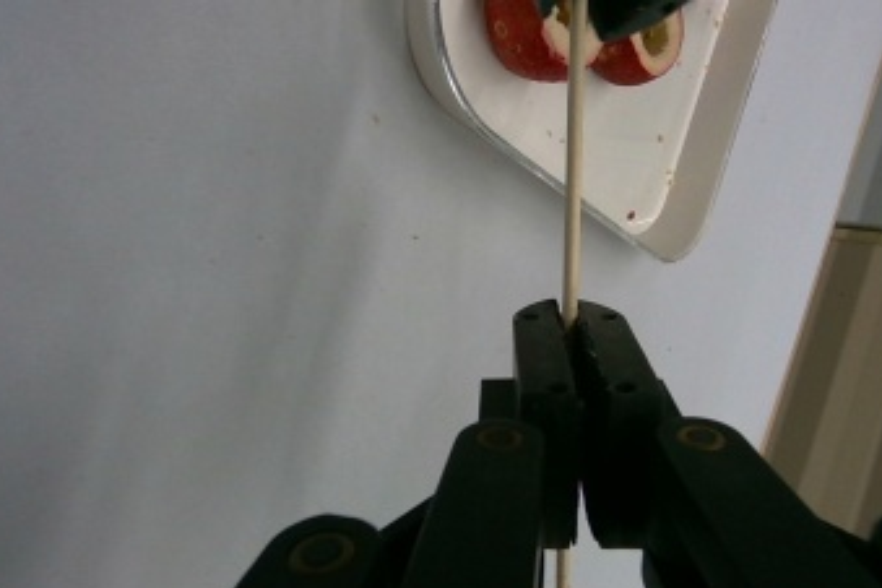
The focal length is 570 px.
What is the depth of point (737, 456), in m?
0.065
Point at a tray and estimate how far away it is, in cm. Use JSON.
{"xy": [659, 123], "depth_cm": 21.1}
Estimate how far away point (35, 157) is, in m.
0.087
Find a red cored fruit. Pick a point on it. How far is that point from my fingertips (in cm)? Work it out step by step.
Where the fingertips would meet: pixel (558, 344), depth ≈ 11.2 cm
Red cored fruit: pixel (636, 58), depth ≈ 16.0 cm
Forward = object depth − fingertip depth = 16.0 − 11.2 = 4.8 cm
Right of the fingertips ≈ 2.6 cm
Down from the fingertips ≈ -7.9 cm
Distance = √(forward² + right² + down²) = √(4.8² + 2.6² + (-7.9)²) = 9.6 cm
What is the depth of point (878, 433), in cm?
124.3
